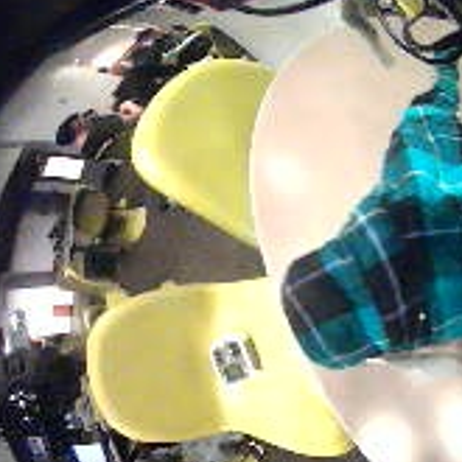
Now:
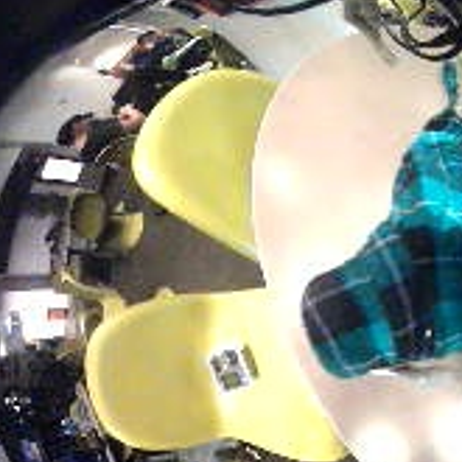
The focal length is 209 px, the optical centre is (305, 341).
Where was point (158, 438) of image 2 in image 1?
[159, 430]
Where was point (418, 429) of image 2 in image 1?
[423, 422]
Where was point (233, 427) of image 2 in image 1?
[236, 419]
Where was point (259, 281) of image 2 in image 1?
[259, 269]
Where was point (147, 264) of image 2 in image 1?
[150, 258]
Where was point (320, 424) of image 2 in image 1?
[325, 417]
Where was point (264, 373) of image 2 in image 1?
[267, 365]
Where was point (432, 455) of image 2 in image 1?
[438, 449]
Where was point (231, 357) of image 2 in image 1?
[233, 348]
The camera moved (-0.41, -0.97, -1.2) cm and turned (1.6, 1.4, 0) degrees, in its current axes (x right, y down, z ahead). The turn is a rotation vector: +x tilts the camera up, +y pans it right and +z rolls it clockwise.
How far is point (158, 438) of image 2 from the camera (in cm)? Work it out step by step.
In image 1: (159, 430)
Lens distortion: too large to triangulate
Depth: about 49.5 cm
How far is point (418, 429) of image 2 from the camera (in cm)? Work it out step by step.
In image 1: (423, 422)
Lens distortion: too large to triangulate
Depth: about 14.9 cm
